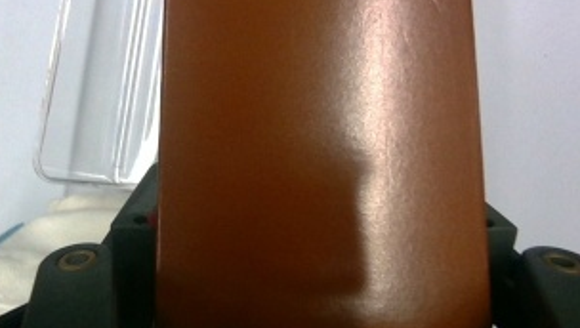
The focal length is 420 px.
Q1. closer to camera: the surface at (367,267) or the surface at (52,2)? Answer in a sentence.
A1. The surface at (367,267) is closest.

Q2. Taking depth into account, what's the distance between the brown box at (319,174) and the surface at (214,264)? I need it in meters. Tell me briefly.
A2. 0.024 m or so.

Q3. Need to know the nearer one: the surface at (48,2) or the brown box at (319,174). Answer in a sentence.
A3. The brown box at (319,174) is nearer.

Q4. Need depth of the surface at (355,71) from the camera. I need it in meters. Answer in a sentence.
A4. The depth is 0.074 m.

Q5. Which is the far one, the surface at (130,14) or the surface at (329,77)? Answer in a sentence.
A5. I'd go with the surface at (130,14).

